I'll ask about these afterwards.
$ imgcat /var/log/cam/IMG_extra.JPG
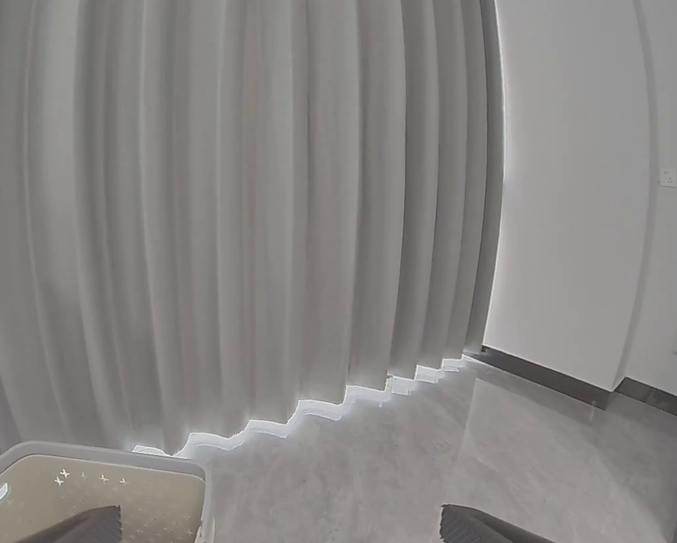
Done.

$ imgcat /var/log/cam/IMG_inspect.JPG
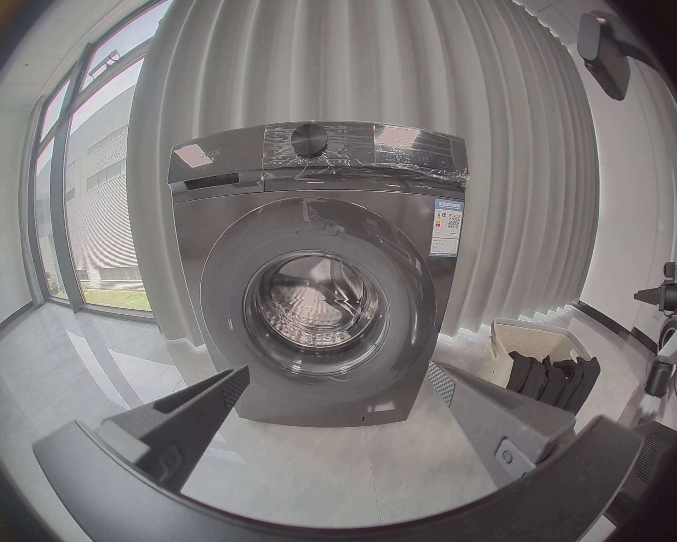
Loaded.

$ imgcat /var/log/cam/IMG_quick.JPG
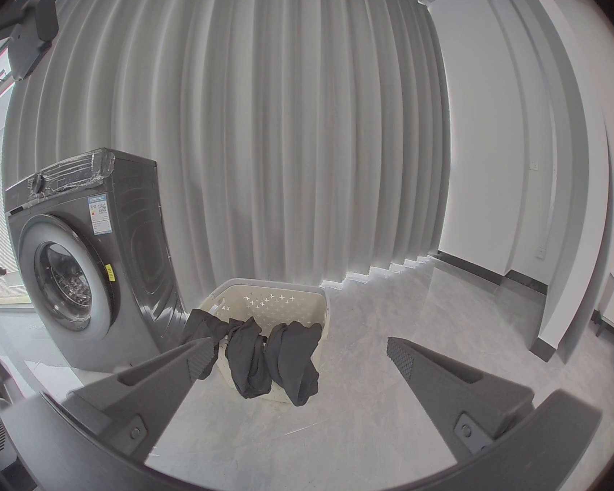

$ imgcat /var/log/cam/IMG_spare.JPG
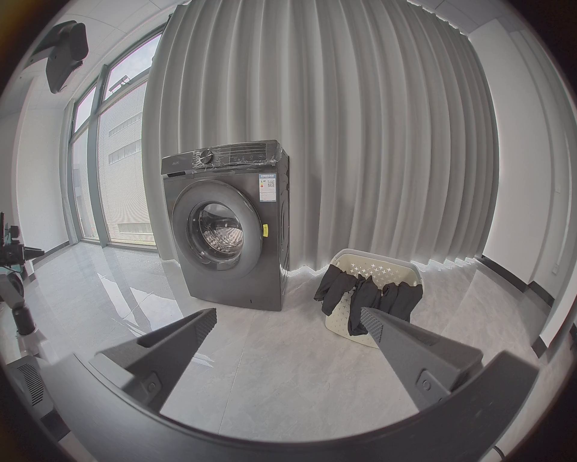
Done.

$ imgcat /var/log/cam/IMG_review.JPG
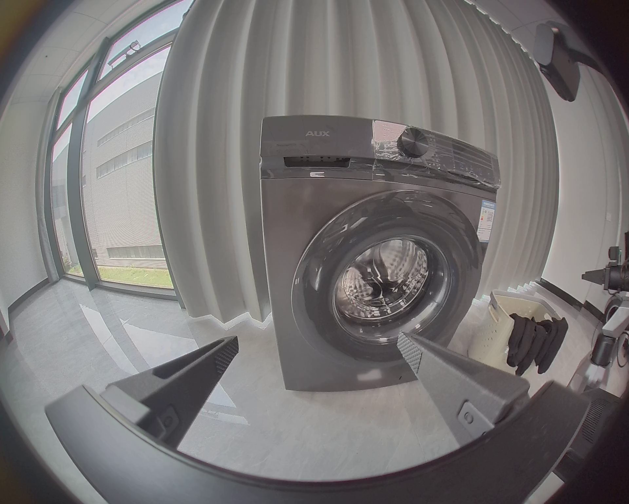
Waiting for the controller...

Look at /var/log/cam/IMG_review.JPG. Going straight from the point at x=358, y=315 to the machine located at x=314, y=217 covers thirty-four centimetres.
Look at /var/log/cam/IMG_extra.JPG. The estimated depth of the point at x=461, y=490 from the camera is eighty-five centimetres.
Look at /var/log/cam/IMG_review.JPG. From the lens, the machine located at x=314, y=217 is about thirty-three centimetres away.
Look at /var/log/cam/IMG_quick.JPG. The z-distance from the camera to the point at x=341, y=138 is one hundred one centimetres.
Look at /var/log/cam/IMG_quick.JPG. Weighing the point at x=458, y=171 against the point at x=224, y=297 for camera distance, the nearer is the point at x=224, y=297.
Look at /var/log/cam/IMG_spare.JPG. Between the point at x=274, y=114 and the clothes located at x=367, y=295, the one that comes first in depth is the clothes located at x=367, y=295.
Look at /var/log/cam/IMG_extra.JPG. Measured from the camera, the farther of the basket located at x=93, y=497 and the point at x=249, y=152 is the point at x=249, y=152.
